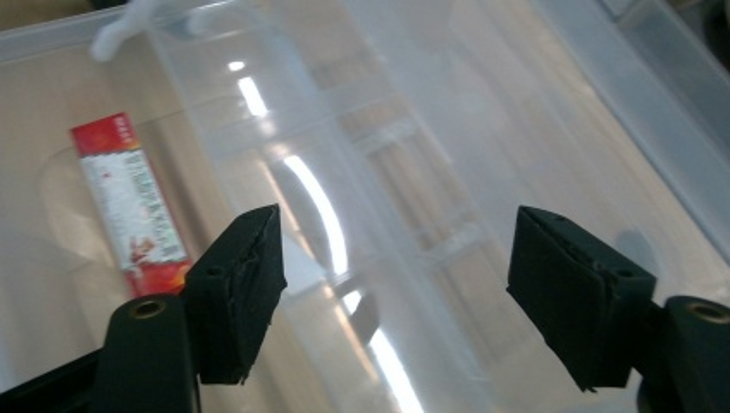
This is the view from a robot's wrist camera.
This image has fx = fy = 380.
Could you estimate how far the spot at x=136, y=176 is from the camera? ~10.3 in.
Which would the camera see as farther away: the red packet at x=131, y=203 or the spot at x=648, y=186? The spot at x=648, y=186.
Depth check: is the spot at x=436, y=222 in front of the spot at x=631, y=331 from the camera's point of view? No.
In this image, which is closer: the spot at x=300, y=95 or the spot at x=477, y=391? The spot at x=477, y=391.
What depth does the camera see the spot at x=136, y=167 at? ~10.4 in.
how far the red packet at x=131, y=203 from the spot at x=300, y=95 ~6.6 in.
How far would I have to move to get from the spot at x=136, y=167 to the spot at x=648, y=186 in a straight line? ~18.7 in.
